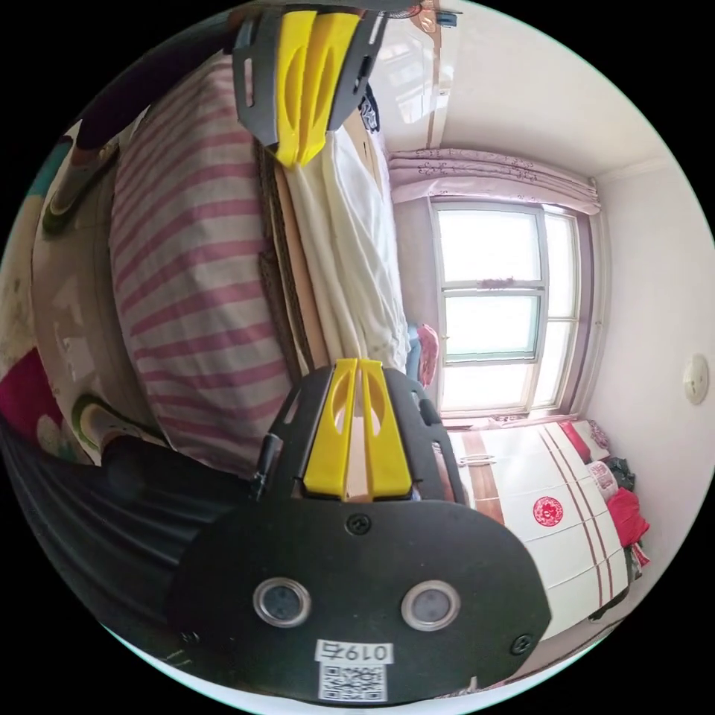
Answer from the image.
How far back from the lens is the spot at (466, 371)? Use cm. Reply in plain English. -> It's about 308 centimeters away.
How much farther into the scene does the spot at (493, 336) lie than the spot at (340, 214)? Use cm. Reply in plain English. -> Looks like 262 centimeters.
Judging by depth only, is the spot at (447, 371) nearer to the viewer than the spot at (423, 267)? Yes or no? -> no
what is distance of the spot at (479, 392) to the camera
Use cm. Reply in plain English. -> 319 centimeters or so.
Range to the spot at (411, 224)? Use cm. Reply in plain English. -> Around 219 centimeters.
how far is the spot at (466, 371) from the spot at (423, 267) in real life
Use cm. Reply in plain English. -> 173 centimeters or so.
